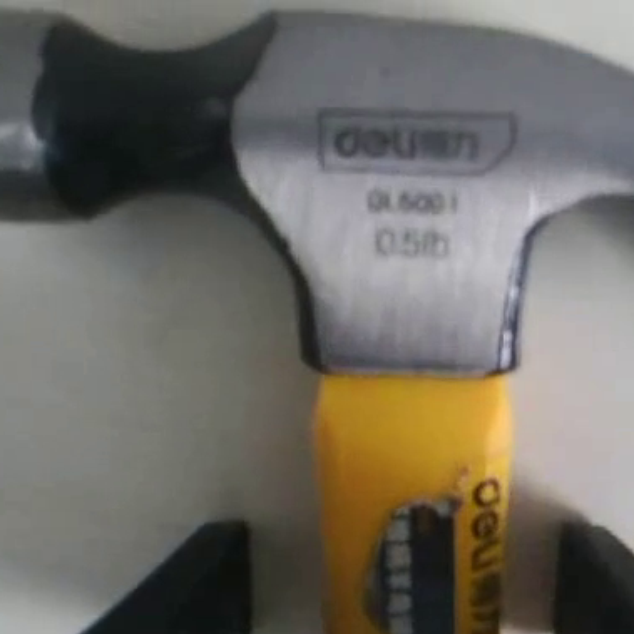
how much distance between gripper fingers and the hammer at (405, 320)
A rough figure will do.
~5 cm

